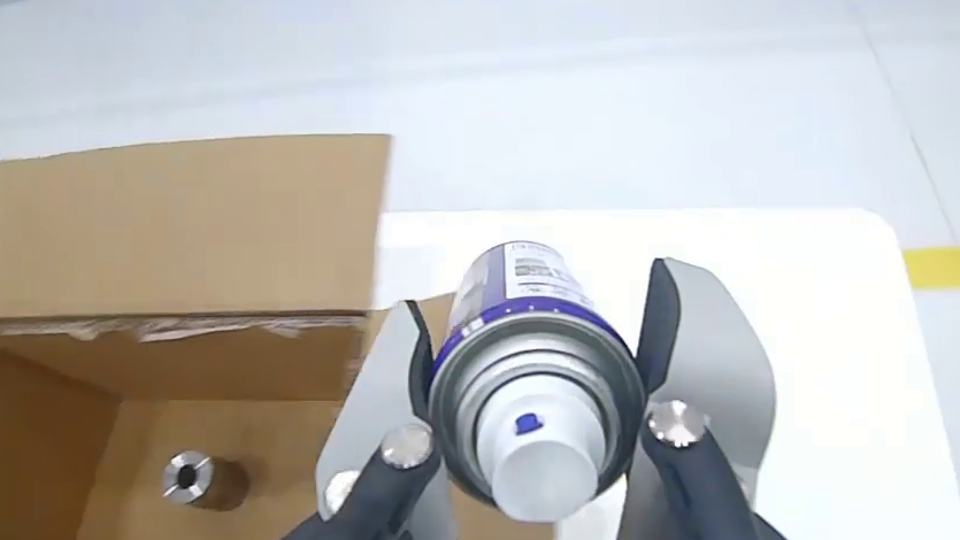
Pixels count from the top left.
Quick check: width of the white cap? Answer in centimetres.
Just about 2.1 cm.

